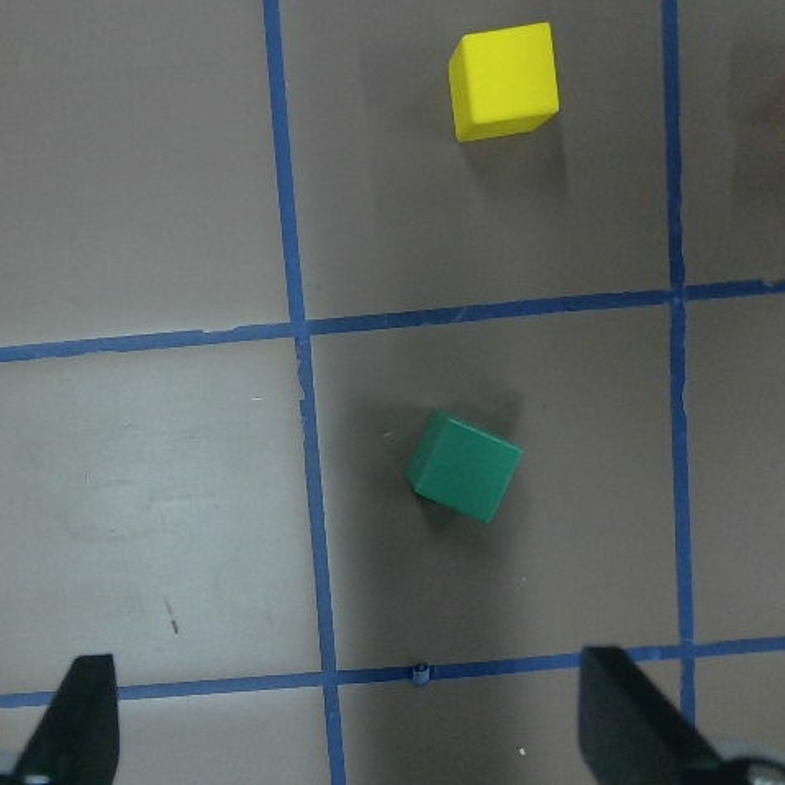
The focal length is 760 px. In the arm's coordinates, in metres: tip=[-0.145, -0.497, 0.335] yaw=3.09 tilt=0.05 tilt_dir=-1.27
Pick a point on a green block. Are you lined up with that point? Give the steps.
Green block: pixel (462, 466)
Where the gripper would land: (316, 449)
Offset right in the image: about 0.085 m
Offset up in the image: about -0.004 m
Image right, in the arm's axes = (cos(yaw), sin(yaw)) = (cos(3.09), sin(3.09)) = (-0.999, 0.052)
Image up, in the arm's axes = (-sin(yaw), cos(yaw)) = (-0.052, -0.999)
Move = offset right * image right + offset up * image up = 0.085 * (-0.999, 0.052) + (-0.004) * (-0.052, -0.999) = (-0.085, 0.008) m
New position = tip + move = (-0.145, -0.497) + (-0.085, 0.008) = (-0.230, -0.489) m
Distance to move = sqrt((-0.085)^2 + 0.008^2) = 0.085 m
Lined up (within 0.02 m)? 0.085 >= 0.02, so no
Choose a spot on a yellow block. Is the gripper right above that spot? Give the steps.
Yellow block: pixel (502, 71)
Where the gripper would land: (316, 449)
Offset right in the image: about 0.107 m
Offset up in the image: about 0.220 m
Image right, in the arm's axes = (cos(yaw), sin(yaw)) = (cos(3.09), sin(3.09)) = (-0.999, 0.052)
Image up, in the arm's axes = (-sin(yaw), cos(yaw)) = (-0.052, -0.999)
Move = offset right * image right + offset up * image up = 0.107 * (-0.999, 0.052) + 0.220 * (-0.052, -0.999) = (-0.118, -0.214) m
New position = tip + move = (-0.145, -0.497) + (-0.118, -0.214) = (-0.263, -0.711) m
Distance to move = sqrt((-0.118)^2 + (-0.214)^2) = 0.244 m
Lined up (within 0.02 m)? 0.244 >= 0.02, so no
